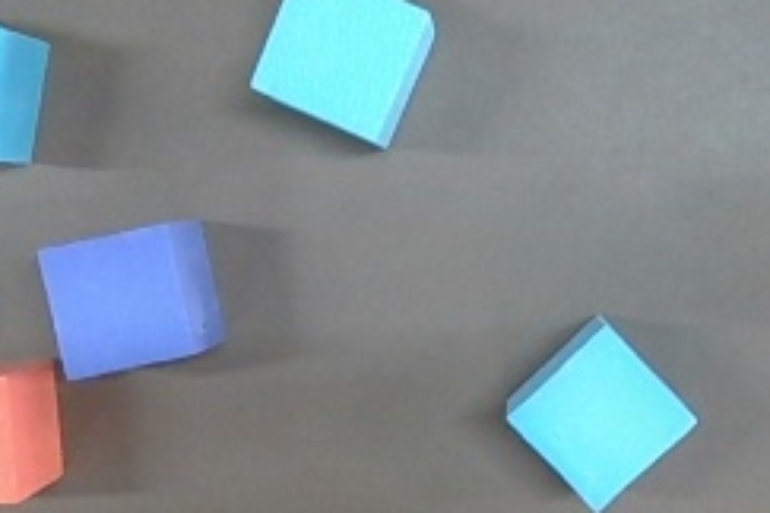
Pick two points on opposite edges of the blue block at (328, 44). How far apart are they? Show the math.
Physical size ≈ 6.3 cm
Endpoints: (278, 22), (413, 83)
Size in the image = √((413 − 278)² + (83 − 22)²) = 148 px
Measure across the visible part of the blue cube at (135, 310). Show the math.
Physical size ≈ 6.0 cm
Endpoints: (118, 232), (147, 365)
Size in the image = √((147 − 118)² + (365 − 232)²) = 136 px
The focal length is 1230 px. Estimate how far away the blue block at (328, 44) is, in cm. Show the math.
Depth = focal length × physical size / size in the image = 1230 × 6.3 / 148 = 52.4 cm
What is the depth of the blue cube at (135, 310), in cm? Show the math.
Depth = focal length × physical size / size in the image = 1230 × 6.0 / 136 = 54.3 cm
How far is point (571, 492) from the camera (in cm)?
59.9
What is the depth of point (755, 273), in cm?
58.0
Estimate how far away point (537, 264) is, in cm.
58.5
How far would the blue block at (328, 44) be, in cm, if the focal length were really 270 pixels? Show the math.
Depth = focal length × physical size / size in the image = 270 × 6.3 / 148 = 11.5 cm
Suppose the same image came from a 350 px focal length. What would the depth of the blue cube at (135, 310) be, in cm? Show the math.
Depth = focal length × physical size / size in the image = 350 × 6.0 / 136 = 15.4 cm
